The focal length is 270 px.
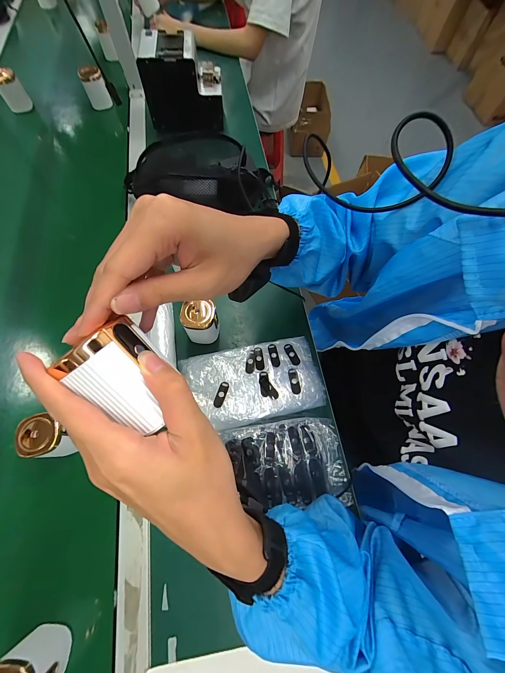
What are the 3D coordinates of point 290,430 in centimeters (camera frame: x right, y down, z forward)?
(5.9, 14.5, 41.3)

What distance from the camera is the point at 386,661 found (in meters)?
0.236

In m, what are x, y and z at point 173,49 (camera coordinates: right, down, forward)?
(-0.187, -0.680, 0.635)

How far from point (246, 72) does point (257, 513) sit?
4.453 ft

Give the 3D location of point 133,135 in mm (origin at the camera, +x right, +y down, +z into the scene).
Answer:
(-322, -546, 727)

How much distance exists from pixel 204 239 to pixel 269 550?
8.98 inches

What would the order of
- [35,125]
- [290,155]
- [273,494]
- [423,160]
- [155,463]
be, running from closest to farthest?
1. [155,463]
2. [423,160]
3. [273,494]
4. [35,125]
5. [290,155]

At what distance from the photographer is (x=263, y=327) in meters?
0.510

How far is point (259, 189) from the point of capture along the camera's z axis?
56.5 centimetres

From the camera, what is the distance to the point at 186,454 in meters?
0.169

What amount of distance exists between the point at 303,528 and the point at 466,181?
1.067 ft

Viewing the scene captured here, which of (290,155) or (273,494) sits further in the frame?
(290,155)

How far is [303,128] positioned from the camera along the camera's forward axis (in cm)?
164.8

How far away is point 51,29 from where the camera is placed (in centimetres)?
110.3

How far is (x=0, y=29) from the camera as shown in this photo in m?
0.974

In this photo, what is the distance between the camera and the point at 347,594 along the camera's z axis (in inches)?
9.07

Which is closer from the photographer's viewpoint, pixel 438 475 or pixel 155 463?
pixel 155 463

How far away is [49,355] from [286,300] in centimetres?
43.8

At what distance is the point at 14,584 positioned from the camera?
480 millimetres

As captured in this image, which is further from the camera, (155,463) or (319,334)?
(319,334)

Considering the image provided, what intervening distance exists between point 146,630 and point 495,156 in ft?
2.008

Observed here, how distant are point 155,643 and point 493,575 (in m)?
0.388

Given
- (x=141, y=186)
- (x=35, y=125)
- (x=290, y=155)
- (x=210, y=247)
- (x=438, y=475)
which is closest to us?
(x=210, y=247)
